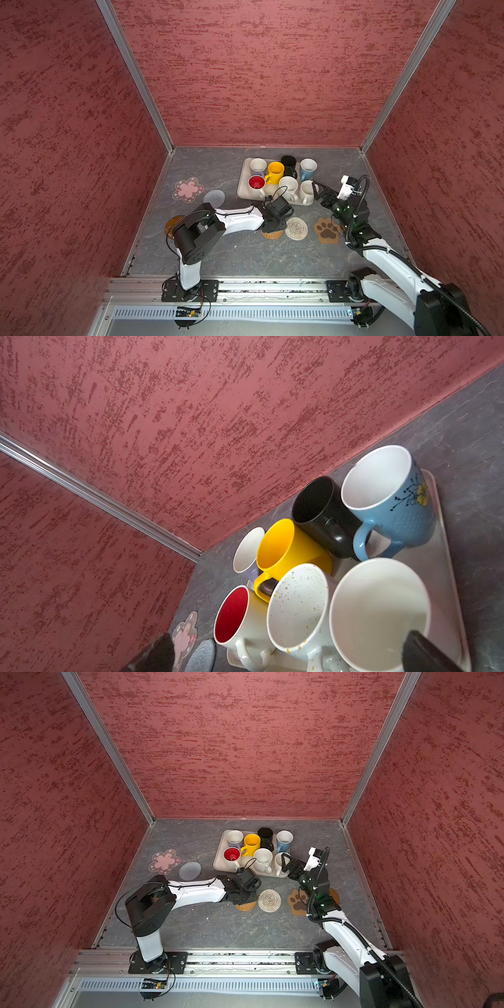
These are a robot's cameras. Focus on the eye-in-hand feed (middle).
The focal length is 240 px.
### Is the separation between the plain white cup at column 379, row 611 and the tool tip below 8 centimeters? True or false?
false

